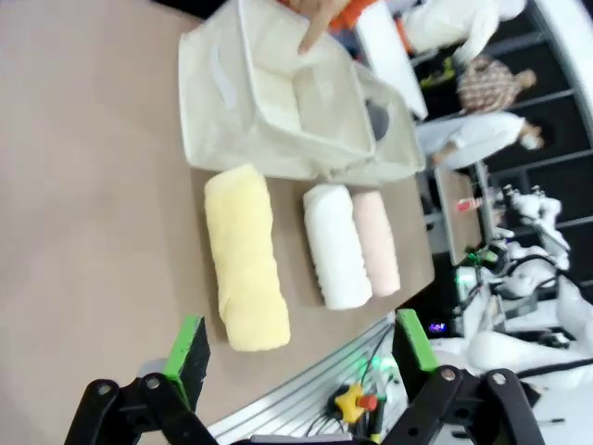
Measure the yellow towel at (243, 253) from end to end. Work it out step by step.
True size ≈ 21.4 cm
Edge pixels: (230, 169), (259, 350)
Size in pixels = √((259 − 230)² + (350 − 169)²) = 183 px
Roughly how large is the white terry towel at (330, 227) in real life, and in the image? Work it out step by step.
True size ≈ 20.8 cm
Edge pixels: (321, 184), (349, 308)
Size in pixels = √((349 − 321)² + (308 − 184)²) = 127 px
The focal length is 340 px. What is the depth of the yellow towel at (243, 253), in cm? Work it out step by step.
Depth = focal length × true size / size in pixels = 340 × 21.4 / 183 = 39.8 cm
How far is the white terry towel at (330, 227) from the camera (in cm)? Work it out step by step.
Depth = focal length × true size / size in pixels = 340 × 20.8 / 127 = 55.7 cm
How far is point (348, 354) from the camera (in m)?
0.86
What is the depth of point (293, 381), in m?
0.69
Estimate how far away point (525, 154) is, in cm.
340.5
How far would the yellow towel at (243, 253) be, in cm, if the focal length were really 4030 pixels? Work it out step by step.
Depth = focal length × true size / size in pixels = 4030 × 21.4 / 183 = 471.3 cm
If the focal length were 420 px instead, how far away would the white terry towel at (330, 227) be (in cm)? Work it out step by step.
Depth = focal length × true size / size in pixels = 420 × 20.8 / 127 = 68.8 cm
